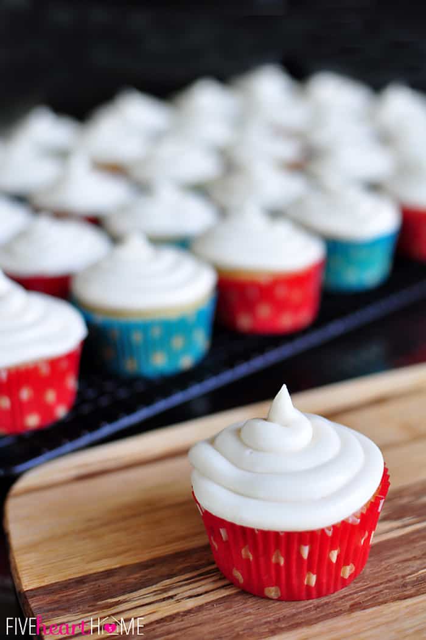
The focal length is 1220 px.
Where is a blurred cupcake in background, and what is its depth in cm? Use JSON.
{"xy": [148, 308], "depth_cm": 60.3}
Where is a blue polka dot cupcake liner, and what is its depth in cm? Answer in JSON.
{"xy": [151, 341], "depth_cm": 61.7}
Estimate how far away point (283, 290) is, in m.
0.661
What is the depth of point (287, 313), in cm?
67.1
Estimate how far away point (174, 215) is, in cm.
73.1
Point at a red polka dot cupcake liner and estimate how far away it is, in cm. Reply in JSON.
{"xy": [294, 553], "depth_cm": 40.5}
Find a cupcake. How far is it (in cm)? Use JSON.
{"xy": [289, 502], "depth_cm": 40.1}
